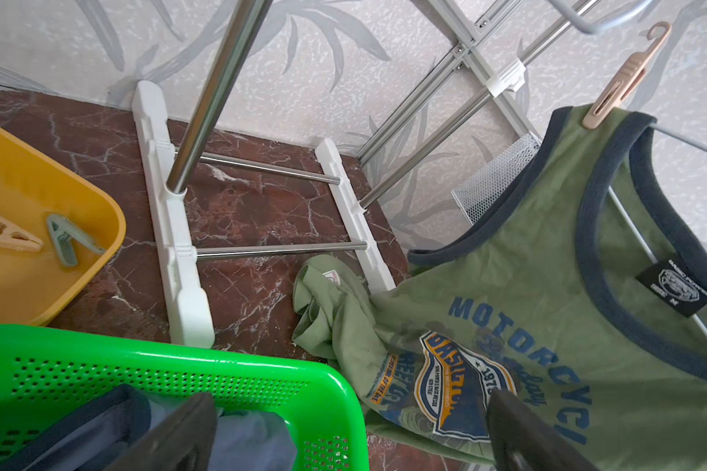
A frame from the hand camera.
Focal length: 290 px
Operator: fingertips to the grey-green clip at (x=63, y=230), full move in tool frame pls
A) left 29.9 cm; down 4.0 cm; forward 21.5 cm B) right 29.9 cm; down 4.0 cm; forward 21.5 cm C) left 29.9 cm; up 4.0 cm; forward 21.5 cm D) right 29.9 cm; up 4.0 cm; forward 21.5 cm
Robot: A
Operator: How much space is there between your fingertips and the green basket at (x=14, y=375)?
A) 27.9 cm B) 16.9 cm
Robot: A
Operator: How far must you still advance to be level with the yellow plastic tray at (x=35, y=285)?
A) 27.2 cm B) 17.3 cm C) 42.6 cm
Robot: B
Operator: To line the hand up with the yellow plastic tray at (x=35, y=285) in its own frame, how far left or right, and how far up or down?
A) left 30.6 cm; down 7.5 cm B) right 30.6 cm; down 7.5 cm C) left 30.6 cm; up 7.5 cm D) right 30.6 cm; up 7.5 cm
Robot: A
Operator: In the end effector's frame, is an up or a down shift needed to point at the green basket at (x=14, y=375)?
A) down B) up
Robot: A
